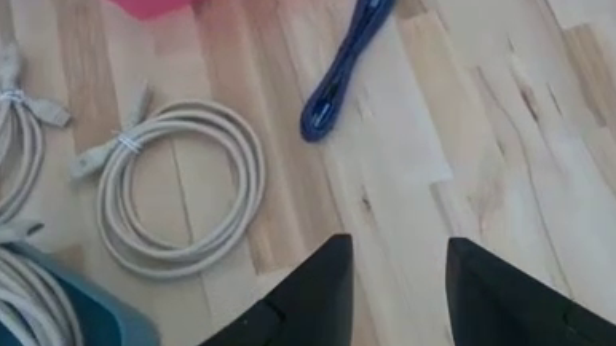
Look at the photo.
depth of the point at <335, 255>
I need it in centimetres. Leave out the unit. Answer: 9.4
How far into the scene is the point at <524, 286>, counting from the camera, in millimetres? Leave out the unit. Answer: 78
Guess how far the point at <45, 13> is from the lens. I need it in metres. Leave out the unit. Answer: 0.533
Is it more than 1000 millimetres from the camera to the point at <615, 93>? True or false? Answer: false
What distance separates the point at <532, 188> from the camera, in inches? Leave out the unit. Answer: 15.7
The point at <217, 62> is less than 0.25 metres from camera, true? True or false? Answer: false
